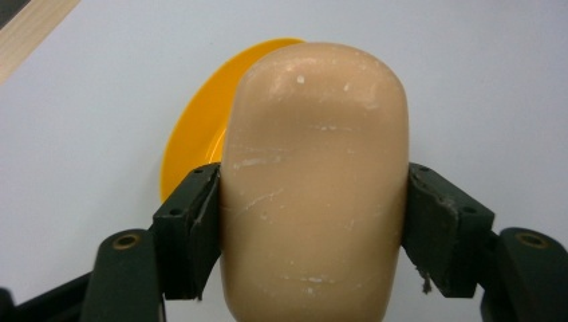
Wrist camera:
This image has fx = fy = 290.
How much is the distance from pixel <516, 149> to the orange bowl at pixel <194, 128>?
~20.8 centimetres.

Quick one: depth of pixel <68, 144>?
~22.8 centimetres.

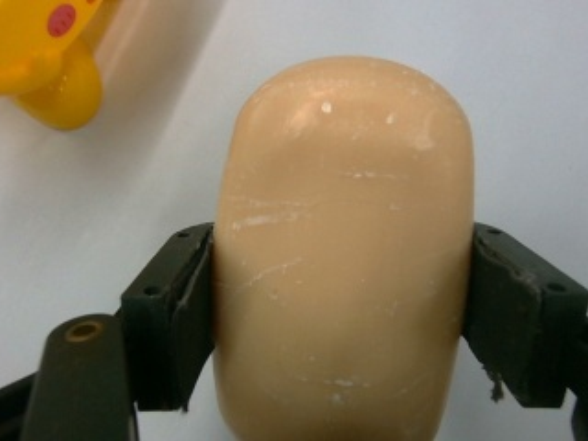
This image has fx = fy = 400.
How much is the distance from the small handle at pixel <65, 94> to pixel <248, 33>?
~6.7 centimetres.

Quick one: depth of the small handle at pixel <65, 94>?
~13.3 centimetres.

